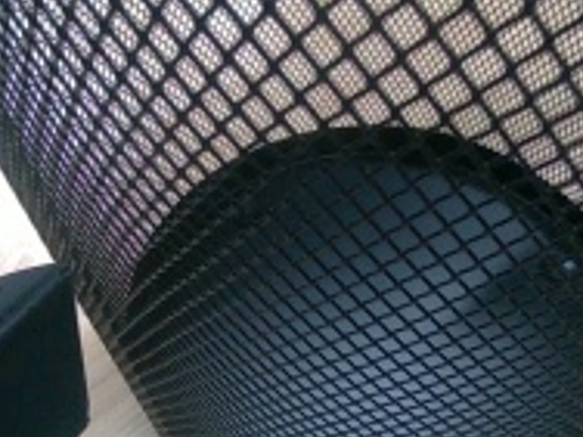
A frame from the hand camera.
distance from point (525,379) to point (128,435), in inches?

6.1 in

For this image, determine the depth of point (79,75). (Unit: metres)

0.094 m

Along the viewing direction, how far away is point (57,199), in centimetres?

11.9 cm

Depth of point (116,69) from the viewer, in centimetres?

9.0 cm

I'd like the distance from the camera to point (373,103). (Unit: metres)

0.084 m

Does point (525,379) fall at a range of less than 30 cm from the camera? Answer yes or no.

yes

